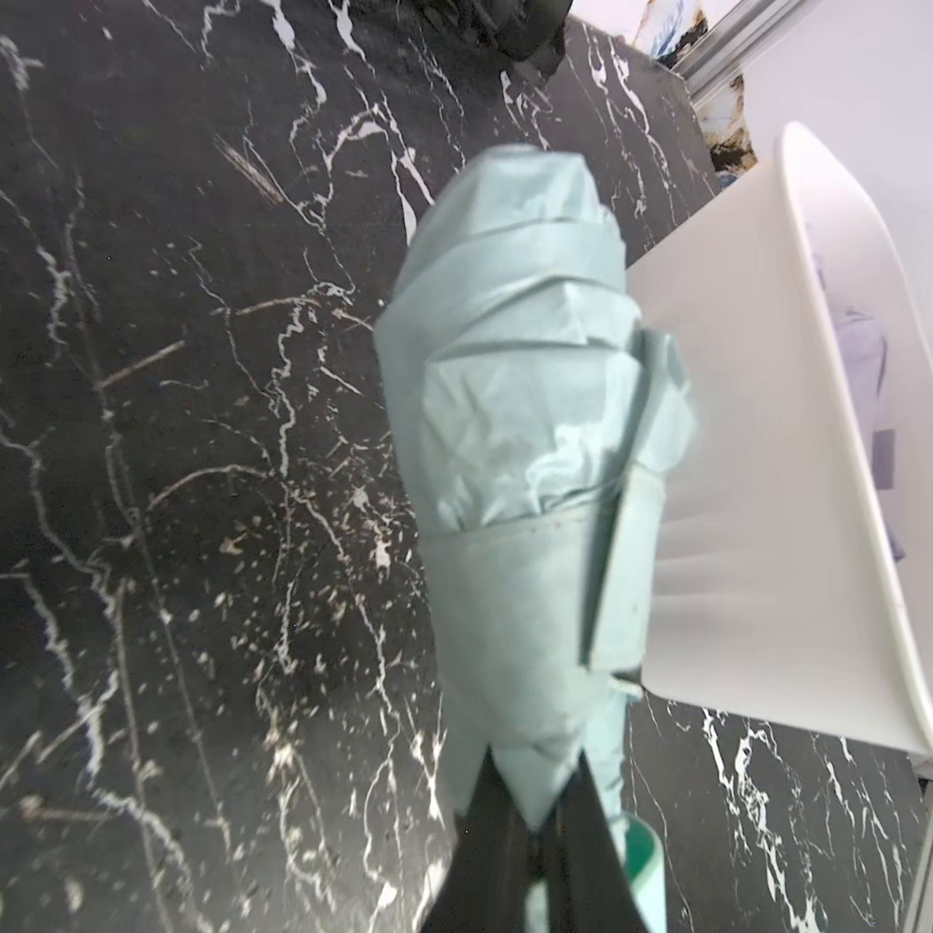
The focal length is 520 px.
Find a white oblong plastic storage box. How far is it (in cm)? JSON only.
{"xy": [801, 633], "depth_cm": 18.7}
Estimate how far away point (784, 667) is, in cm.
19.5
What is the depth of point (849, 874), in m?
0.37
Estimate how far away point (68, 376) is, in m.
0.15
